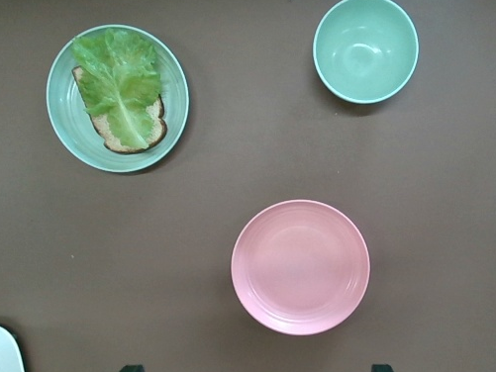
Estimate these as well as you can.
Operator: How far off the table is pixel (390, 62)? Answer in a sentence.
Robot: Its height is 0.016 m.
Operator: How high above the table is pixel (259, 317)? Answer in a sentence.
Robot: It's 0.021 m up.
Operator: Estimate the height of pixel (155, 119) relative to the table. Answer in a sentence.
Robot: It's 0.017 m up.
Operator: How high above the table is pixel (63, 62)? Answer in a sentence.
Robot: It's 0.016 m up.
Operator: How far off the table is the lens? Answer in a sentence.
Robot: The camera is at 0.563 m.
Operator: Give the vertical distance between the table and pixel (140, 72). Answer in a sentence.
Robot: It's 0.029 m up.
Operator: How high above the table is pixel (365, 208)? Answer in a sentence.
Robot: It's 0.000 m up.
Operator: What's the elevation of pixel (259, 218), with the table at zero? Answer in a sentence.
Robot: Its height is 0.019 m.
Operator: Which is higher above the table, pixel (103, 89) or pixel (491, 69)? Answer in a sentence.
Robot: It's pixel (103, 89).
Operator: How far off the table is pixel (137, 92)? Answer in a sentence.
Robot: Its height is 0.026 m.
